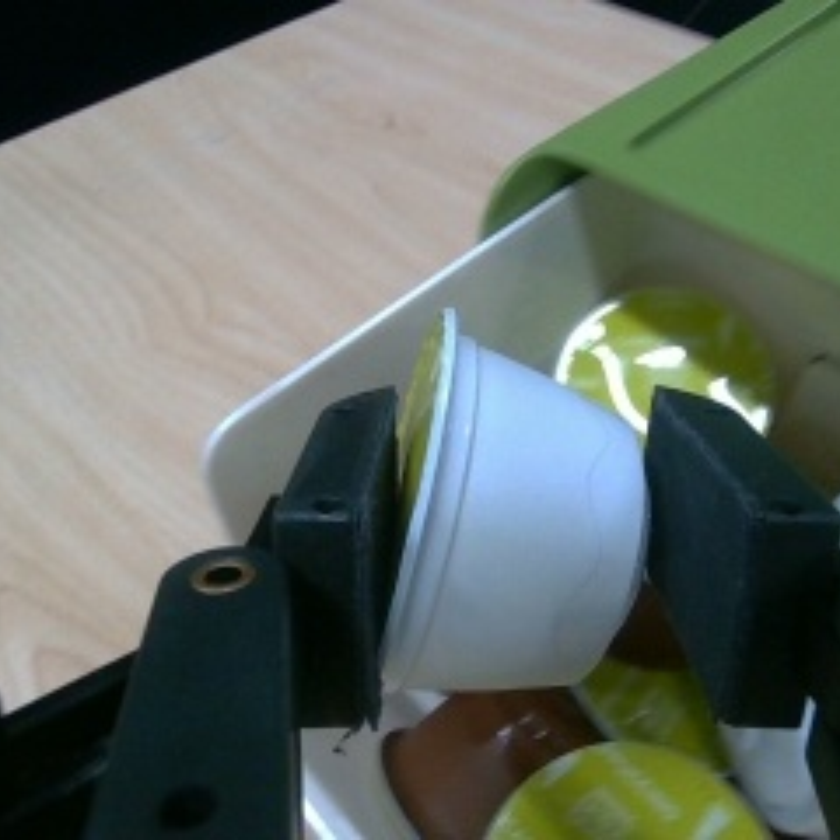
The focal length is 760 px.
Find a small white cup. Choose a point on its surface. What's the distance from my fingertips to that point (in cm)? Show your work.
Where the fingertips would meet: at (506, 463), depth ≈ 11.2 cm
Small white cup: at (526, 498), depth ≈ 8.7 cm
Ahead = object depth − fingertip depth = 8.7 − 11.2 = -2.5 cm
Right of the fingertips ≈ 0.0 cm
Down from the fingertips ≈ 0.3 cm
Total distance = √(ahead² + right² + down²) = √((-2.5)² + 0.0² + 0.3²) = 2.5 cm
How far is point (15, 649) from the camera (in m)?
0.222
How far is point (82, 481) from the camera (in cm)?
26.1
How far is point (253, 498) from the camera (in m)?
0.134
